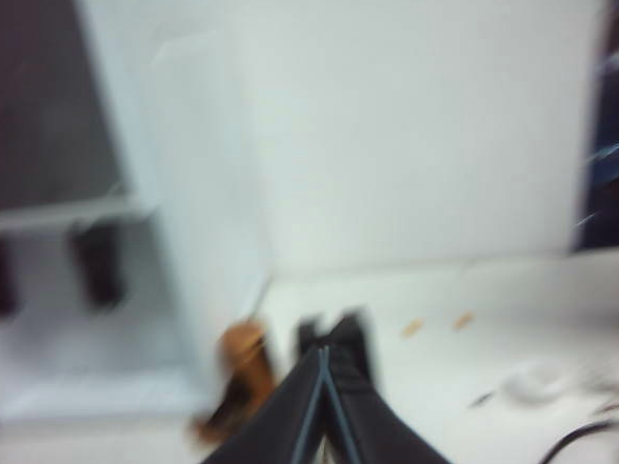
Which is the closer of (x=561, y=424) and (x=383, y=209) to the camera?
(x=561, y=424)

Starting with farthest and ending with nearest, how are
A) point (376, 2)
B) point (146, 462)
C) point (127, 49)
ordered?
point (376, 2), point (146, 462), point (127, 49)

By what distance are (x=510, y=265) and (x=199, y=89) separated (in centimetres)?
43.7

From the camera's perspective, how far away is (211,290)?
46.6 centimetres

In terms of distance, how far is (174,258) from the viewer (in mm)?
407

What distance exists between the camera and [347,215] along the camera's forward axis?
2.080ft

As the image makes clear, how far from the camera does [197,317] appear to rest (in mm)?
434

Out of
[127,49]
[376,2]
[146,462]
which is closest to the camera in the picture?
[127,49]

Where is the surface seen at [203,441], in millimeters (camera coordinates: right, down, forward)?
(-96, 191, 439)

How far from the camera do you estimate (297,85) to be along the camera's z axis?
1.875 feet

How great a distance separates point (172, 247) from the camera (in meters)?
0.402

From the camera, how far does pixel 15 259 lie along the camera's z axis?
44.0cm

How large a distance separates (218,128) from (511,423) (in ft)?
1.323

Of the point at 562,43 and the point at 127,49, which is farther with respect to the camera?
the point at 562,43

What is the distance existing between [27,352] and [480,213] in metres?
0.557

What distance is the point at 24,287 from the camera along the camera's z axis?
458mm

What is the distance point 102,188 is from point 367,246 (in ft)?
1.224

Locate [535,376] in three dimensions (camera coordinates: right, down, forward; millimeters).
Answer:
(211, 135, 448)

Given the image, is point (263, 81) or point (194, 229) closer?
point (194, 229)

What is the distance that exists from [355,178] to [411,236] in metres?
0.111

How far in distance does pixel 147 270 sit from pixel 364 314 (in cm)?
25.4

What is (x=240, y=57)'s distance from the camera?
1.841 feet

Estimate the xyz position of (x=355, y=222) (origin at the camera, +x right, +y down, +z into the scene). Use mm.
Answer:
(61, -13, 637)
